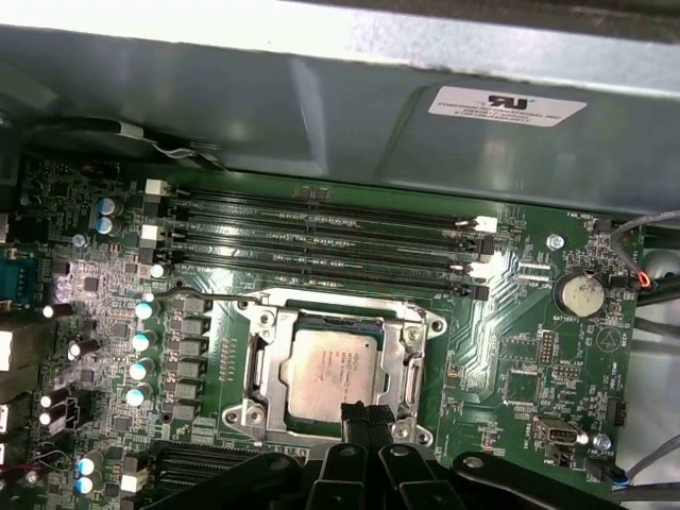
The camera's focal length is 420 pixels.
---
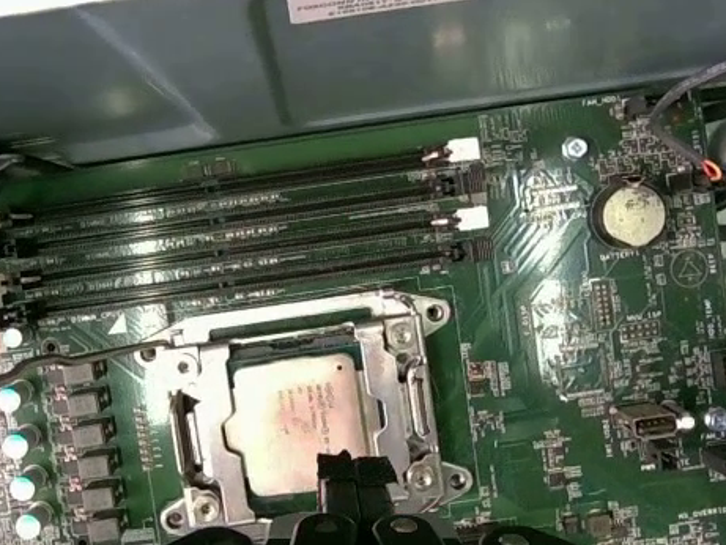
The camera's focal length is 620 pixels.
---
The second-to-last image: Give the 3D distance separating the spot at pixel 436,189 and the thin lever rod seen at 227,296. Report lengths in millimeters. 108
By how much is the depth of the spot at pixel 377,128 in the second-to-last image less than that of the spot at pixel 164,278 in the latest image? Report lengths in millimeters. 83
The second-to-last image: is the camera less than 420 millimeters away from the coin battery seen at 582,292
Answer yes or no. yes
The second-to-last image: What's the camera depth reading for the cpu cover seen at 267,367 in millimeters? 196
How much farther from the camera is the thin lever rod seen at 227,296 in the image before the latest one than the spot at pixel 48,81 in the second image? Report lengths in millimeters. 79
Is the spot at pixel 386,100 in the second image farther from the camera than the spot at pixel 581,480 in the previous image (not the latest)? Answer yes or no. no
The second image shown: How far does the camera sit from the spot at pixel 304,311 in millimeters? 202
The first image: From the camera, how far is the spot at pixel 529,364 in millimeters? 204
